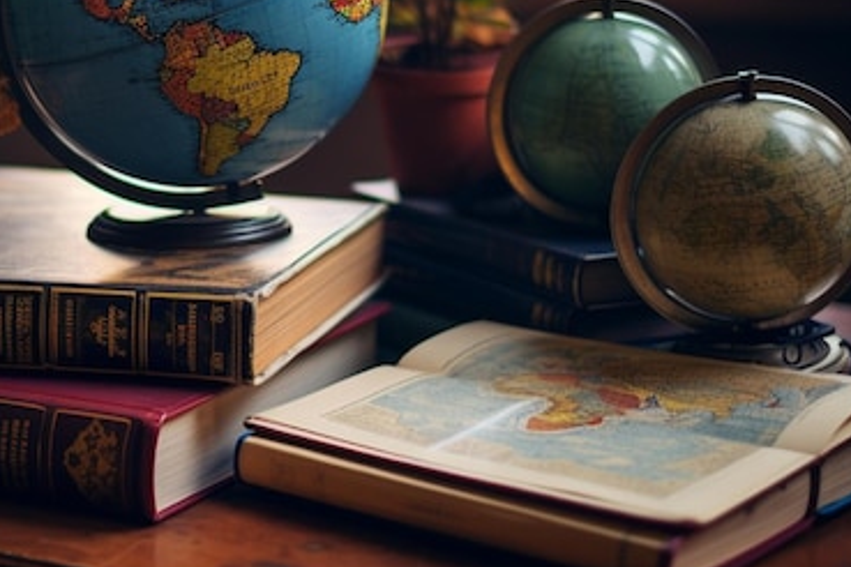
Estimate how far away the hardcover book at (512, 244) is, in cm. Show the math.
Edge pixels: (351, 187), (628, 282)
Real size ≈ 24.2 cm
Size in the image = √((628 − 351)² + (282 − 187)²) = 293 px
Focal length ≈ 1820 px
Distance from the camera = focal length × real size ÷ size in the image = 1820 × 24.2 ÷ 293 = 150.3 cm
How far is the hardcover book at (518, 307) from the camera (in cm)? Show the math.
Edge pixels: (388, 270), (673, 343)
Real size ≈ 24.2 cm
Size in the image = √((673 − 388)² + (343 − 270)²) = 294 px
Distance from the camera = focal length × real size ÷ size in the image = 1820 × 24.2 ÷ 294 = 149.8 cm
